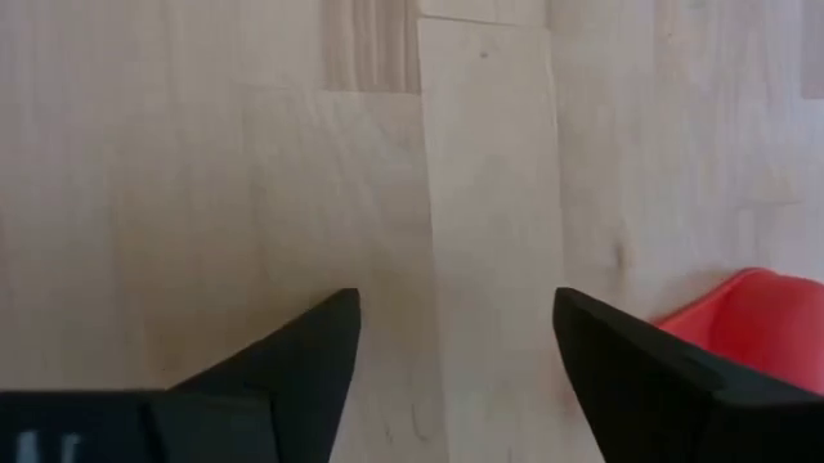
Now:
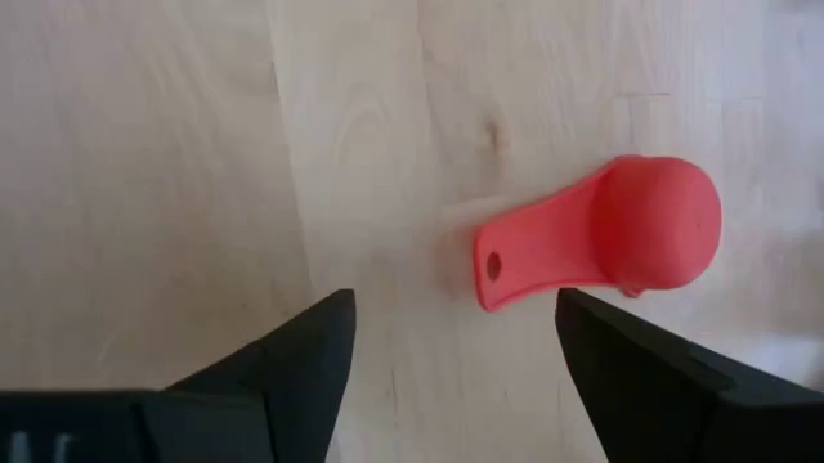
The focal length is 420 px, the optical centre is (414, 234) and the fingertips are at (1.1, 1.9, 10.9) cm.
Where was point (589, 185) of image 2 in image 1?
[714, 306]
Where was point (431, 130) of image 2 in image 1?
[563, 253]
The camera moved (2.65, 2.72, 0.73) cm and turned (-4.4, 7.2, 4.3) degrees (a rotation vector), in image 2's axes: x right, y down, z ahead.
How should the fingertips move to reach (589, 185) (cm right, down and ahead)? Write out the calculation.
Same point in image 1: (714, 306)
Lens distortion: small
With the camera's turn undone = (714, 306) rotated by (4.4, -7.2, -4.3) degrees = (642, 250)
Parallax in y = 250 − 185 = 65 px
Pixels from centre = 250 − 234 = 16 px
Depth = (focal length × move down − pixels from centre × move ahead) ÷ parallax = (420 × 2.72 − 16 × 0.73) ÷ 65 = (1142.4 − 11.68) ÷ 65 = 1130.72 ÷ 65 = 17.4 cm
Right of the camera = (x − centre x) × depth ÷ focal length = (589 − 414) × 17.4 ÷ 420 = 7.2 cm
Down from the camera = (y − centre y) × depth ÷ focal length = (185 − 234) × 17.4 ÷ 420 = -2.0 cm
Offset = (right, down, depth) − fingertips = (7.2, -2.0, 17.4) − (1.1, 1.9, 10.9) = (6.1, -3.9, 6.5) cm
Would the fingertips close on that exact spot? no
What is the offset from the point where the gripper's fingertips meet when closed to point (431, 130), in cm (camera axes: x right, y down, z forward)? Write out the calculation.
Same point in image 1: (563, 253)
Lens distortion: small
With the camera's turn undone = (563, 253) rotated by (4.4, -7.2, -4.3) degrees = (506, 212)
Parallax in y = 212 − 130 = 82 px
Pixels from centre = 212 − 234 = -22 px
Depth = (focal length × move down − pixels from centre × move ahead) ÷ parallax = (420 × 2.72 − (-22) × 0.73) ÷ 82 = (1142.4 − (-16.06)) ÷ 82 = 1158.46 ÷ 82 = 14.1 cm
Right of the camera = (x − centre x) × depth ÷ focal length = (431 − 414) × 14.1 ÷ 420 = 0.6 cm
Down from the camera = (y − centre y) × depth ÷ focal length = (130 − 234) × 14.1 ÷ 420 = -3.5 cm
Offset = (right, down, depth) − fingertips = (0.6, -3.5, 14.1) − (1.1, 1.9, 10.9) = (-0.5, -5.4, 3.2) cm
Would the fingertips close on that exact spot? no
